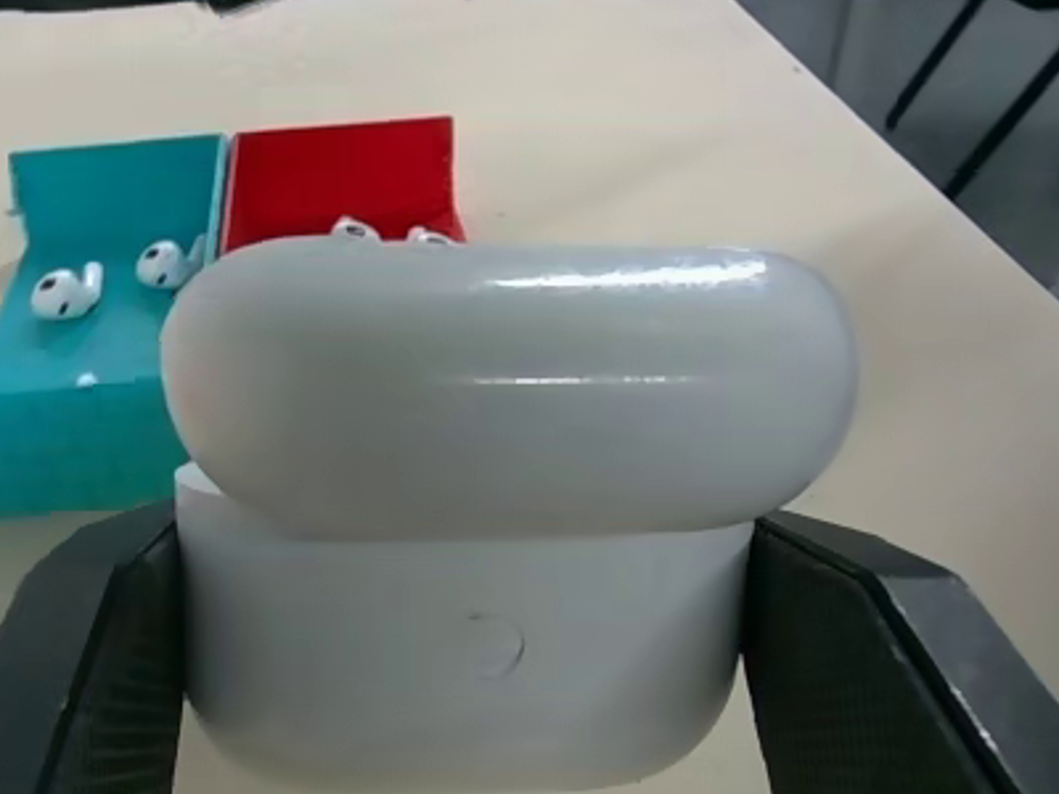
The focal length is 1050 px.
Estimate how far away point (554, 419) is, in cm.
7.6
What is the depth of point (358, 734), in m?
0.088
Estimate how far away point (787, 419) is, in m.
0.078
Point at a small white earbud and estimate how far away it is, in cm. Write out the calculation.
Position in the image: (62, 295)
Edges: (33, 291), (101, 291)
Size in pixels = 101 - 33 = 68 px
Physical size ≈ 2.2 cm
Depth = focal length · physical size / size in pixels = 1050 · 2.2 / 68 = 34.0 cm
